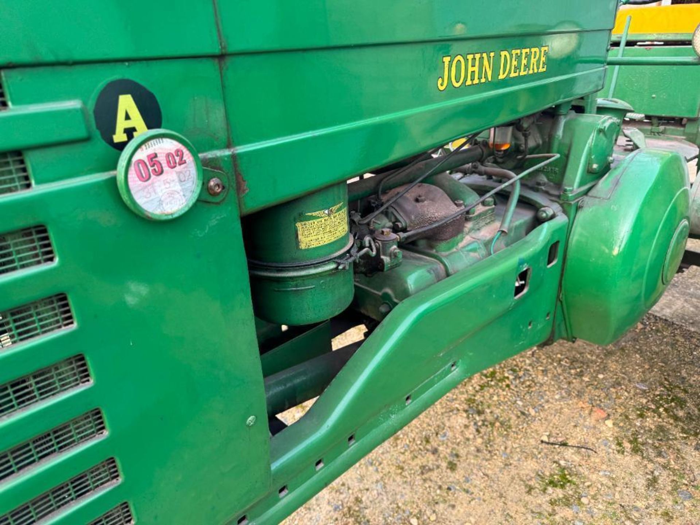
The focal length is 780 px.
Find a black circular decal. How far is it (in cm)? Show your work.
Location: (125, 112)
Opposite edges: (98, 129), (154, 94)
Size in the image = sqrt((154 - 98)^2 + (129 - 94)^2) = 66 px
True size ≈ 7.6 cm
Depth = focal length * true size / size in the image = 780 * 7.6 / 66 = 89.8 cm
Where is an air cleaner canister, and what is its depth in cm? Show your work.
Location: (301, 258)
Opposite edges: (286, 324), (318, 191)
Size in the image = sqrt((318 - 286)^2 + (324 - 191)^2) = 137 px
True size ≈ 21.5 cm
Depth = focal length * true size / size in the image = 780 * 21.5 / 137 = 122.4 cm
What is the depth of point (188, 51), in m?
0.934
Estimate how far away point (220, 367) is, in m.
1.057
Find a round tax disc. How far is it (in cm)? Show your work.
Location: (159, 175)
Opposite edges: (156, 129), (162, 220)
Size in the image = sqrt((162 - 156)^2 + (220 - 129)^2) = 91 px
True size ≈ 10.7 cm
Depth = focal length * true size / size in the image = 780 * 10.7 / 91 = 91.7 cm
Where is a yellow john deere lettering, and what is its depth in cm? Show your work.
Location: (485, 66)
Opposite edges: (437, 79), (548, 54)
Size in the image = sqrt((548 - 437)^2 + (79 - 54)^2) = 114 px
True size ≈ 20.4 cm
Depth = focal length * true size / size in the image = 780 * 20.4 / 114 = 139.6 cm
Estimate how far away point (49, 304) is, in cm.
90.6
